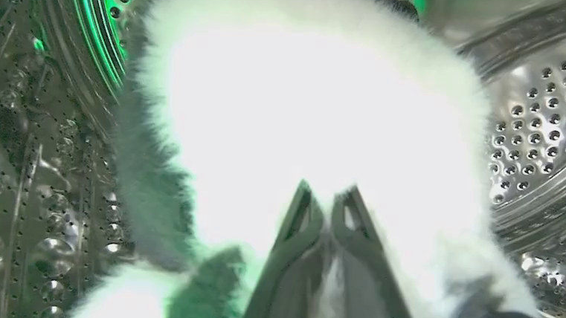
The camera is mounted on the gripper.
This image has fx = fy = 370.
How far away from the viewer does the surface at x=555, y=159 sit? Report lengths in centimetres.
About 30.3 centimetres.
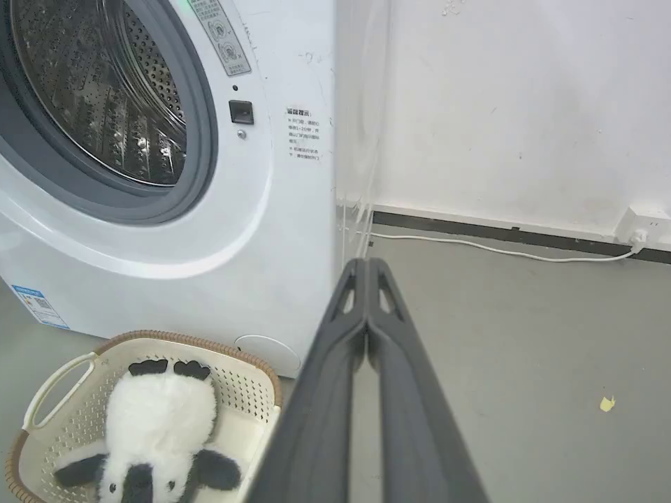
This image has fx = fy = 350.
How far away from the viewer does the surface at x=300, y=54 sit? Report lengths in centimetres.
About 27.3 centimetres.
